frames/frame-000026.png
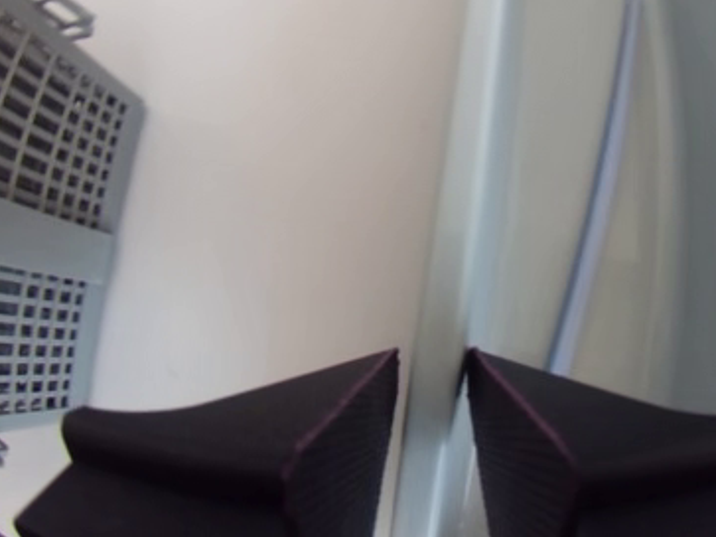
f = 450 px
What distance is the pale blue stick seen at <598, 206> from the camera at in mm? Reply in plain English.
The pale blue stick seen at <598, 206> sits about 133 millimeters away.

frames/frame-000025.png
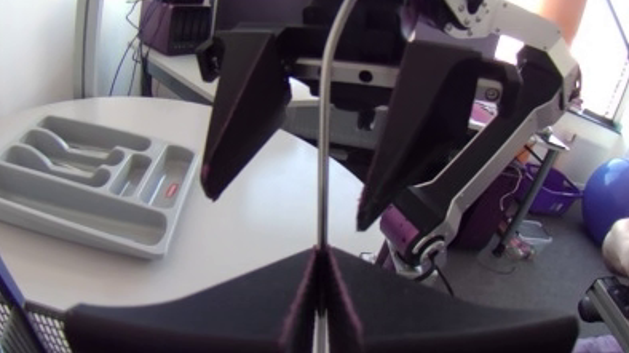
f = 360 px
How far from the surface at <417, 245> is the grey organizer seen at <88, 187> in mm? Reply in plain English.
Close to 462 millimeters.

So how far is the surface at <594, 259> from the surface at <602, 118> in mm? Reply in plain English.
Best guess: 1483 millimeters.

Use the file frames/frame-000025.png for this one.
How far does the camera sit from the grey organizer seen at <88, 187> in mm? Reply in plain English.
466 millimeters or so.

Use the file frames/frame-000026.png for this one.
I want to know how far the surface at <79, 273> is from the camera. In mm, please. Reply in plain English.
About 149 millimeters from the camera.

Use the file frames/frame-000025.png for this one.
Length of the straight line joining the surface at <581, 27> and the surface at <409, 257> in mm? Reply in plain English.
It's about 3014 millimeters.

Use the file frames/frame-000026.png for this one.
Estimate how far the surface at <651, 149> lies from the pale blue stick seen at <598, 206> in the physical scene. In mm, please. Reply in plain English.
Straight line: 33 millimeters.

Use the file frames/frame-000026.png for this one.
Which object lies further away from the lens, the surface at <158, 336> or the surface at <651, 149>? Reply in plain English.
It's the surface at <158, 336>.

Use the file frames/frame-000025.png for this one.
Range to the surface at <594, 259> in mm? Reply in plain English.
Roughly 1983 millimeters.

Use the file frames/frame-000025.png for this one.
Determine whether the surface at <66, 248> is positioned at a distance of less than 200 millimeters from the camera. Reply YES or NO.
NO.

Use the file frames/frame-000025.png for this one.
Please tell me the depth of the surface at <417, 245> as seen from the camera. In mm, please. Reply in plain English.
387 millimeters from the camera.

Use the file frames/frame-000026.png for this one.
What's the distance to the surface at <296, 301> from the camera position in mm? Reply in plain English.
150 millimeters.

